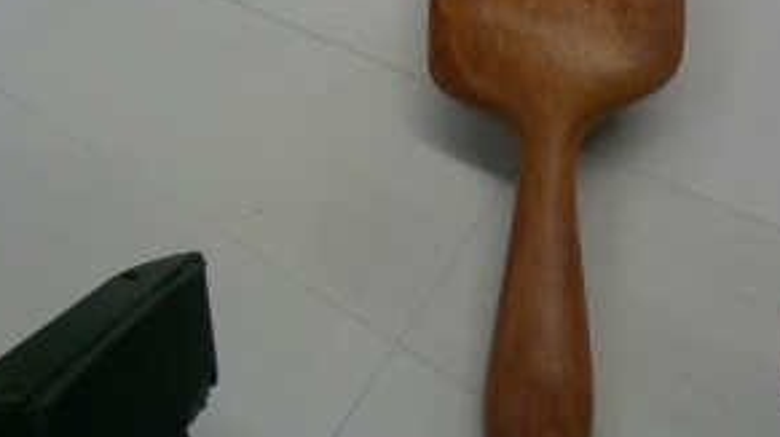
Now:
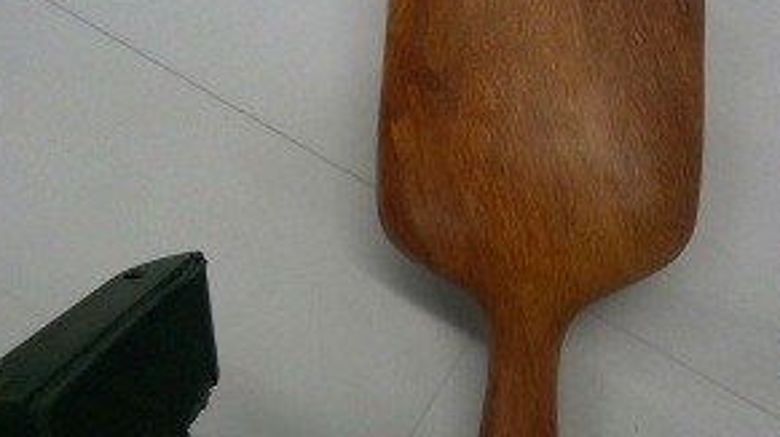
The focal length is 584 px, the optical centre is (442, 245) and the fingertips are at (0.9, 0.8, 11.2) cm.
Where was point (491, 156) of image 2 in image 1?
[516, 6]
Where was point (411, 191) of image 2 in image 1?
[454, 41]
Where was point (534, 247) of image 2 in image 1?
[551, 67]
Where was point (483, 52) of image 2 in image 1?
out of view
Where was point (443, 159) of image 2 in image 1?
[479, 14]
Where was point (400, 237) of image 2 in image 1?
[446, 78]
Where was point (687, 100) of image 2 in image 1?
out of view
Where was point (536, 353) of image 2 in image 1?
[556, 150]
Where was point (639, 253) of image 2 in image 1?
[636, 69]
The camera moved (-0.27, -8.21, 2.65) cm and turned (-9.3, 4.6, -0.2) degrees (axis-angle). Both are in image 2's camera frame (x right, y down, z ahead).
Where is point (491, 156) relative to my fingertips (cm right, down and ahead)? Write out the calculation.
In image 1: (516, 6)
Lens distortion: small
With the camera's turn undone = (516, 6) rotated by (9.3, -4.6, 0.2) degrees = (474, -111)
Shift in y = -111 − 156 = -267 px
Pixels from centre = -111 − 245 = -356 px
Depth = (focal length × move down − pixels from centre × move ahead) ÷ shift = (584 × (-8.21) − (-356) × 2.65) ÷ (-267) = (-4794.64 − (-943.4)) ÷ (-267) = -3851.24 ÷ (-267) = 14.4 cm
Right of the camera = (x − centre x) × depth ÷ focal length = (491 − 442) × 14.4 ÷ 584 = 1.2 cm
Down from the camera = (y − centre y) × depth ÷ focal length = (156 − 245) × 14.4 ÷ 584 = -2.2 cm
From the fingertips = (right, down, depth) − fingertips = (1.2, -2.2, 14.4) − (0.9, 0.8, 11.2) = (0.3, -3.0, 3.2) cm
Is that point where the fingertips would close? no
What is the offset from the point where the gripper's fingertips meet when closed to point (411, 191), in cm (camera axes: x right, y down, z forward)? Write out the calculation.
In image 1: (454, 41)
Lens distortion: small
With the camera's turn undone = (454, 41) rotated by (9.3, -4.6, 0.2) degrees = (407, -73)
Shift in y = -73 − 191 = -264 px
Pixels from centre = -73 − 245 = -318 px
Depth = (focal length × move down − pixels from centre × move ahead) ÷ shift = (584 × (-8.21) − (-318) × 2.65) ÷ (-264) = (-4794.64 − (-842.7)) ÷ (-264) = -3951.94 ÷ (-264) = 15.0 cm
Right of the camera = (x − centre x) × depth ÷ focal length = (411 − 442) × 15.0 ÷ 584 = -0.8 cm
Down from the camera = (y − centre y) × depth ÷ focal length = (191 − 245) × 15.0 ÷ 584 = -1.4 cm
From the fingertips = (right, down, depth) − fingertips = (-0.8, -1.4, 15.0) − (0.9, 0.8, 11.2) = (-1.7, -2.2, 3.8) cm
Is that point where the fingertips would close? no
